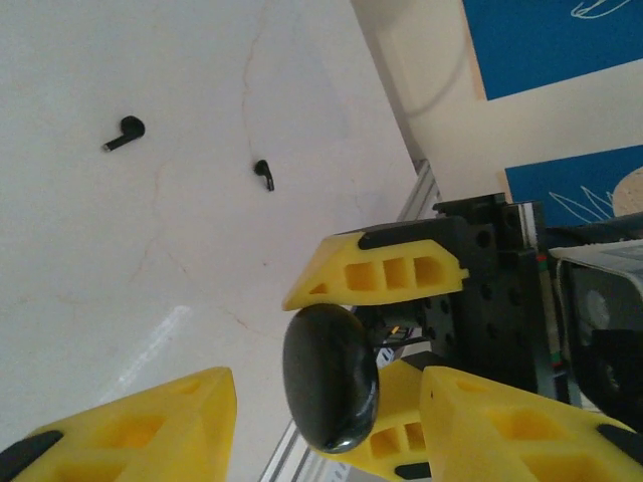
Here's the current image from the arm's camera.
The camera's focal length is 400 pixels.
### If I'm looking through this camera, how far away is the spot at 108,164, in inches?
10.7 in

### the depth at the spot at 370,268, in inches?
5.4 in

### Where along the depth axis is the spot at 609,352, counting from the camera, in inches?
4.2 in

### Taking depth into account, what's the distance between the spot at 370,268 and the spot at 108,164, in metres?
0.221 m

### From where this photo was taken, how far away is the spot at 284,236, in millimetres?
408 mm

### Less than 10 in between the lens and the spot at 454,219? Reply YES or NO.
YES

